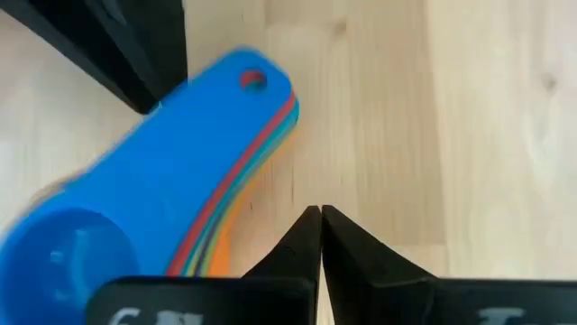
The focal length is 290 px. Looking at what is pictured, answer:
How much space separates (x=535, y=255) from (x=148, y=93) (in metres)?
0.21

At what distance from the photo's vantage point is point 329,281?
8.9cm

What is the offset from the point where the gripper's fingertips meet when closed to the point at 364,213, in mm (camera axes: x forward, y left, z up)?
(51, -30, -7)

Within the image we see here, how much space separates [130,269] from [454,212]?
157 millimetres

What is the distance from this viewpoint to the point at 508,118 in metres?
0.16

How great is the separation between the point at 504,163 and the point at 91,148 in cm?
23.6

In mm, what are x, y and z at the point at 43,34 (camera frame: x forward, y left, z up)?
(105, 90, 47)

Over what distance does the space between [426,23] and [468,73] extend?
37 millimetres

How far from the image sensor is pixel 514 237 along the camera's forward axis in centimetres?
15.6

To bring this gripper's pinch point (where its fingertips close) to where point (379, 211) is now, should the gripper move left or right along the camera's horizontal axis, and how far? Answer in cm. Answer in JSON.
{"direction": "right", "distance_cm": 3.8}

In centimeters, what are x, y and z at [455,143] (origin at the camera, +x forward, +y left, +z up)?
(16.1, -9.1, 1.2)

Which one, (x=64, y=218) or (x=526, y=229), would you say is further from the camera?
(x=526, y=229)

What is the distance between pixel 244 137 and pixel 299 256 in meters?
0.05

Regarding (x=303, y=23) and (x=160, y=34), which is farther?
(x=303, y=23)

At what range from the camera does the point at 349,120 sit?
0.541ft

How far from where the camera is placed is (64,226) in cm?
10.0

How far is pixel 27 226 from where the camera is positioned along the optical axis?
9.6cm

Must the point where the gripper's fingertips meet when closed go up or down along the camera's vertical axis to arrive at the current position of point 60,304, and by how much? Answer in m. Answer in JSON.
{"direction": "down", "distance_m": 0.030}

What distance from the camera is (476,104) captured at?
0.531 ft

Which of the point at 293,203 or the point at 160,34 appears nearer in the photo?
the point at 160,34

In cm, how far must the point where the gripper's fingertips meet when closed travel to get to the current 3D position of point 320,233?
2.9

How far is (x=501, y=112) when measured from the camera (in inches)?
6.34

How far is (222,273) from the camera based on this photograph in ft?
0.53

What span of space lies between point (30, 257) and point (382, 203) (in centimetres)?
15.3

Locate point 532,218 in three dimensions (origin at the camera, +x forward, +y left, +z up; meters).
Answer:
(0.156, -0.130, -0.029)
